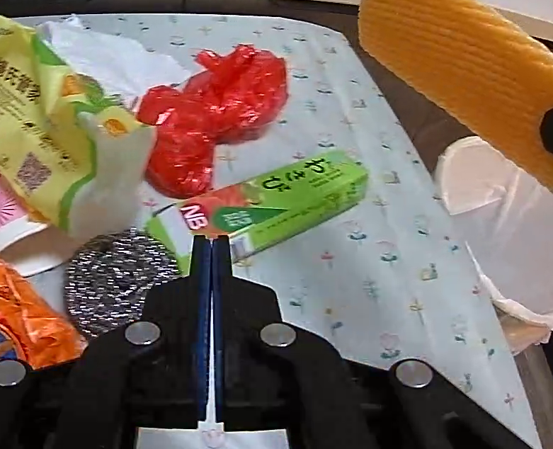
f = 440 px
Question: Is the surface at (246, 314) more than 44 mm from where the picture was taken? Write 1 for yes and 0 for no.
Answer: 1

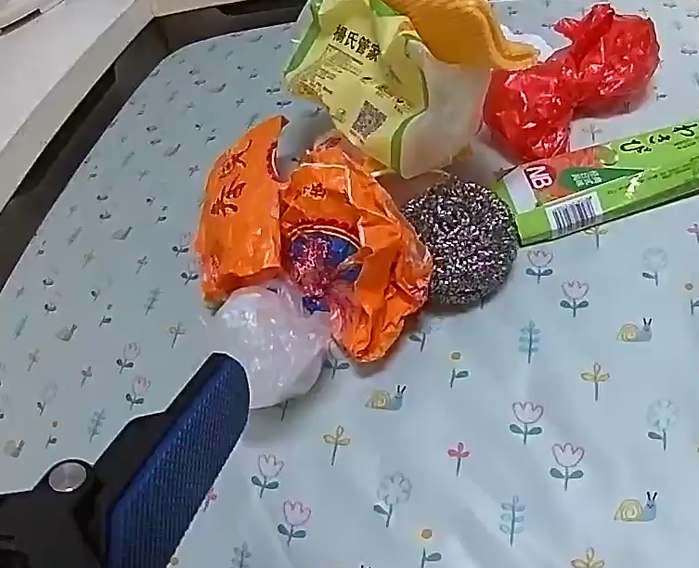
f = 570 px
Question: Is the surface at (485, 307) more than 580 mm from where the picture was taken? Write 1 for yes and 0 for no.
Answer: 0

